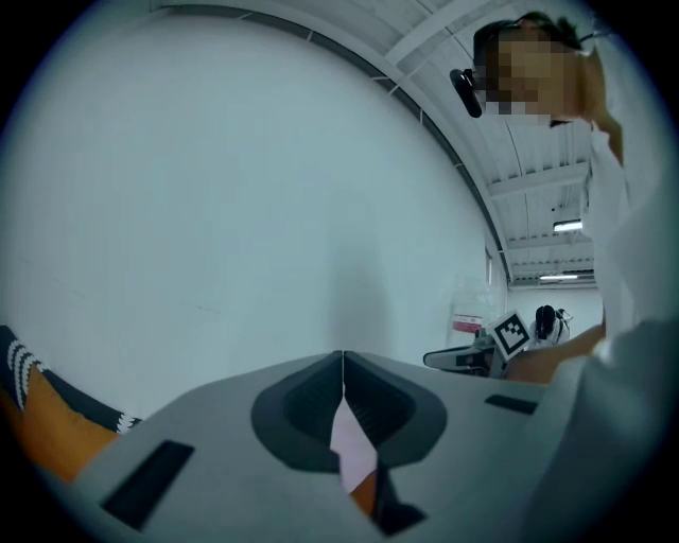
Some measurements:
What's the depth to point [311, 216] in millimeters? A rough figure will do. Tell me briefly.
456 mm from the camera.
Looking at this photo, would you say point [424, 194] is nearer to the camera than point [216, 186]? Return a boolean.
False
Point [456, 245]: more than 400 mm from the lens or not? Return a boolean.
True
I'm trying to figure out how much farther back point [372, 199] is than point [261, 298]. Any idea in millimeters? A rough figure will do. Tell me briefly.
Roughly 221 mm farther from the camera.
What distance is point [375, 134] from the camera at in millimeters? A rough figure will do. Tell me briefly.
It's 657 mm away.
